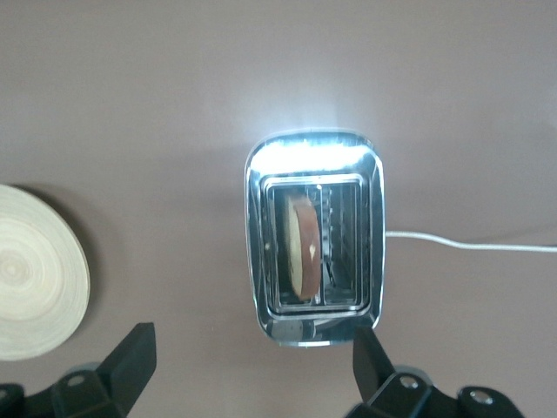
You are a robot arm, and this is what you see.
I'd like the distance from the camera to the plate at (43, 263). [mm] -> 570 millimeters
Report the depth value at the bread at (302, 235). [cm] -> 32 centimeters
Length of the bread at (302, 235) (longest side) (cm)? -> 11 centimeters
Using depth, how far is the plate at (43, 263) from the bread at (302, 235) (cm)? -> 50 centimeters
